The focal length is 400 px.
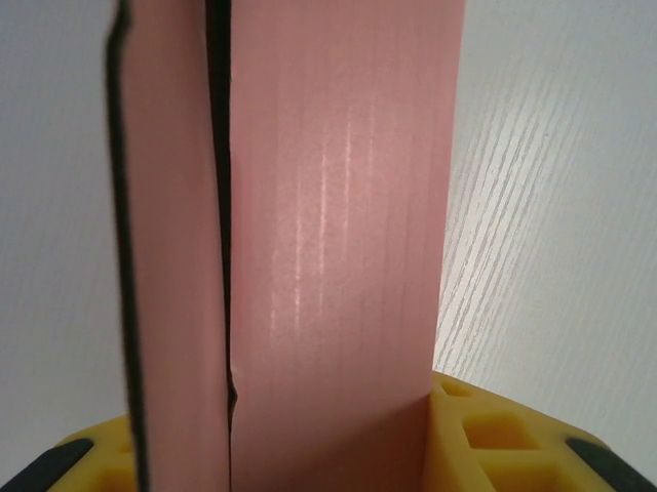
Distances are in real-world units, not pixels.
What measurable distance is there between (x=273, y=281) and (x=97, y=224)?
131 mm

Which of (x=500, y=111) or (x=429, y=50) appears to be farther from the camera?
(x=500, y=111)

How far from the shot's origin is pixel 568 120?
0.171 meters

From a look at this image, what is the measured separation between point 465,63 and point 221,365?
155 millimetres

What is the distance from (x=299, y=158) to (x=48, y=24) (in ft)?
0.511

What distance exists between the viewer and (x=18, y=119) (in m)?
0.156

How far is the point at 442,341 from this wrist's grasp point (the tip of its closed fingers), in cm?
9.5

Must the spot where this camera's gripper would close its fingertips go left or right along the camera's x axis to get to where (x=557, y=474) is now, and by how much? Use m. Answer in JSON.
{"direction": "right", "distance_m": 0.031}

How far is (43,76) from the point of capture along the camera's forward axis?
15.6cm

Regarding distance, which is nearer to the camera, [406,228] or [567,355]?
[406,228]

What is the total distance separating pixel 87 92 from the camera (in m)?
0.158

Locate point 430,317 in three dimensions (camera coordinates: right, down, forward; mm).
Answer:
(19, 12, 70)

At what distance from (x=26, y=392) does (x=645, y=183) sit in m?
0.281

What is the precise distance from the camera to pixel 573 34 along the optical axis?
0.549 feet

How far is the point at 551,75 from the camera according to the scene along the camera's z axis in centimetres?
16.8

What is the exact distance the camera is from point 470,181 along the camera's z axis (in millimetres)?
169

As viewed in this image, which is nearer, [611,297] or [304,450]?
[304,450]

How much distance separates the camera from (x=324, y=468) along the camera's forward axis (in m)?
0.071

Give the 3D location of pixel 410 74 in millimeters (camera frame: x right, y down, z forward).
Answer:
(14, -28, 65)

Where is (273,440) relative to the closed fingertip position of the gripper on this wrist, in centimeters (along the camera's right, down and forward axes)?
(-1.1, -0.1, -2.5)

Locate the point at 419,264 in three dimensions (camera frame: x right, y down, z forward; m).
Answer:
(0.016, 0.003, 0.069)

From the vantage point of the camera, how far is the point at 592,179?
17.5 centimetres

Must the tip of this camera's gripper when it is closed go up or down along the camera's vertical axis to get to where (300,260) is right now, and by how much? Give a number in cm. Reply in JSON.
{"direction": "up", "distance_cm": 3.2}

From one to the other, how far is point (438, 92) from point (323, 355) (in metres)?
0.048
